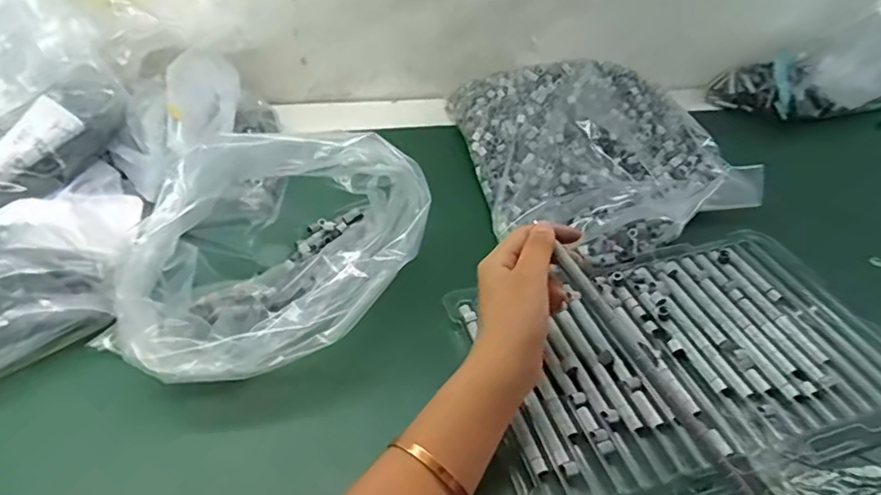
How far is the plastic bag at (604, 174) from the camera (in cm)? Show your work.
Edge pixels: (474, 164), (763, 166)
Physical size ≈ 29.3 cm
Apparent size = √((763 − 474)² + (166 − 164)²) = 289 px
Focal length ≈ 570 px
Depth = focal length × physical size ÷ apparent size = 570 × 29.3 ÷ 289 = 57.8 cm
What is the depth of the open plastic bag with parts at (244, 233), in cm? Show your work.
Edge pixels: (122, 258), (416, 256)
Physical size ≈ 21.3 cm
Apparent size = √((416 − 122)² + (258 − 256)²) = 294 px
Depth = focal length × physical size ÷ apparent size = 570 × 21.3 ÷ 294 = 41.3 cm
